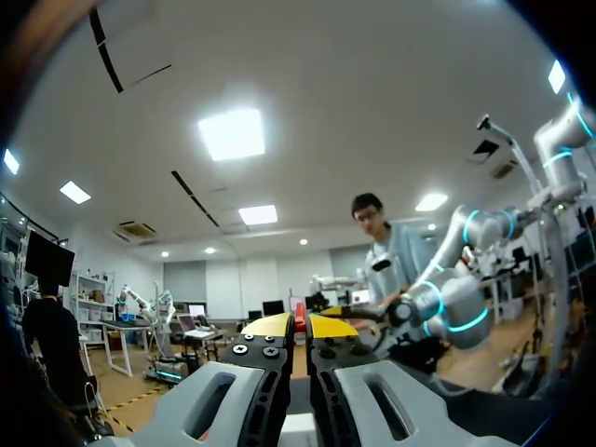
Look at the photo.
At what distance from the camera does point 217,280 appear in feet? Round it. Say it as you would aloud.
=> sixteen feet
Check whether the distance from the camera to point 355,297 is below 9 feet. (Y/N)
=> N
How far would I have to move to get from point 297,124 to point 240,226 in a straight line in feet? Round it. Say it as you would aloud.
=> eight feet
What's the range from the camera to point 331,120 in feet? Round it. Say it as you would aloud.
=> six feet
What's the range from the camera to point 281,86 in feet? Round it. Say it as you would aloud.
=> four feet
